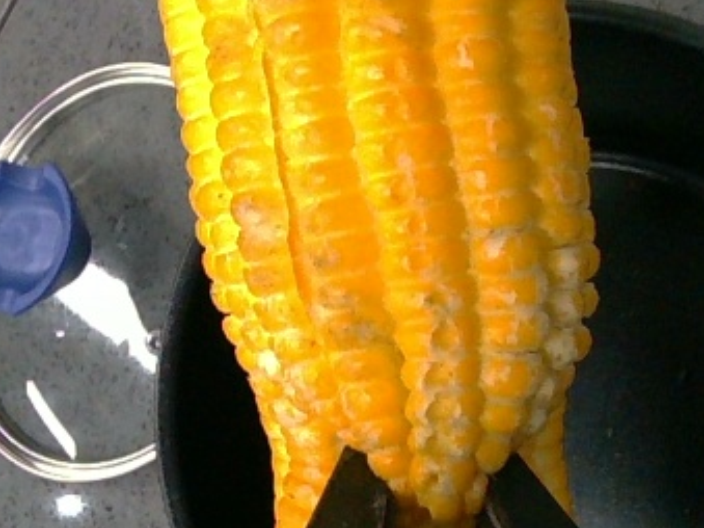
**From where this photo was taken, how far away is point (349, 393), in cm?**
about 9 cm

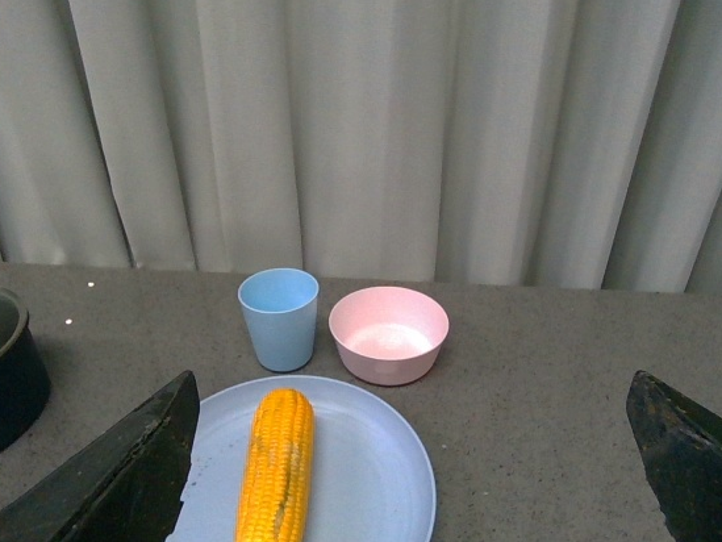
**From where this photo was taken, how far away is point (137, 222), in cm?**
about 64 cm

